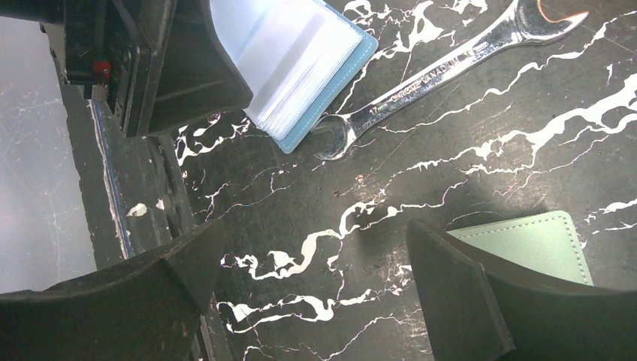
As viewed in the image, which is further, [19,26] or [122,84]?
[19,26]

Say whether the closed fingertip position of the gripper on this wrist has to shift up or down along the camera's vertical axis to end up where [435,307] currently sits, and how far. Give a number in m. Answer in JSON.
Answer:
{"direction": "down", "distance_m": 0.024}

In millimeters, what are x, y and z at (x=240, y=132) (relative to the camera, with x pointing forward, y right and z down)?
(280, -68, -44)

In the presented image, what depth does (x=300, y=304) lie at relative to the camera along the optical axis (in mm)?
252

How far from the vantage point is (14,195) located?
1.448ft

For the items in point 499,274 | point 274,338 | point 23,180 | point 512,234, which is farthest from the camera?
point 23,180

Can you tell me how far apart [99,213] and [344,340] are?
0.988 ft

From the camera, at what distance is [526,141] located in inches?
7.50

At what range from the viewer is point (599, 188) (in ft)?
0.577

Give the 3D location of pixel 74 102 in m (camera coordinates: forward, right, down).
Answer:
(0.384, -0.291, -0.097)

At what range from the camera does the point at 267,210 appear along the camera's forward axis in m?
0.266

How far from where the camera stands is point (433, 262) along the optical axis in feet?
0.376

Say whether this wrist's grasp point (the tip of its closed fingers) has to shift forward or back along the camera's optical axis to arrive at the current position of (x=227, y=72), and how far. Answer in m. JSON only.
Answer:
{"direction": "forward", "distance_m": 0.032}

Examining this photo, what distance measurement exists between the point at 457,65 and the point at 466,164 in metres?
0.063

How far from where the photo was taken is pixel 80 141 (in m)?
0.378

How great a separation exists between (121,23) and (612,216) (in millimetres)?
257

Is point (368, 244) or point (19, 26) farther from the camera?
point (19, 26)

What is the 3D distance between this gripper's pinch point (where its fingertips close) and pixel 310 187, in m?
0.102

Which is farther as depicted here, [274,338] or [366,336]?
[274,338]

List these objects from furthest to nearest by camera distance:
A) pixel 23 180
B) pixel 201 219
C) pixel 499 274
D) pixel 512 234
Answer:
pixel 23 180 → pixel 201 219 → pixel 512 234 → pixel 499 274

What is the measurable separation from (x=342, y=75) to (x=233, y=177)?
4.99 inches

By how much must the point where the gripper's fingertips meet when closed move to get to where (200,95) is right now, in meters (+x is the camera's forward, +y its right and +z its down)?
(0.034, -0.065, -0.069)

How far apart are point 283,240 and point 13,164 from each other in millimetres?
441

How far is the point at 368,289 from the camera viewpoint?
0.229 metres

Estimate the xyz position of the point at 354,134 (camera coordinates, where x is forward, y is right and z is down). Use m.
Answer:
(0.232, 0.025, -0.035)

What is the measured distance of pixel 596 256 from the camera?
17.5cm

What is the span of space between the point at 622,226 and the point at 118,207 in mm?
416
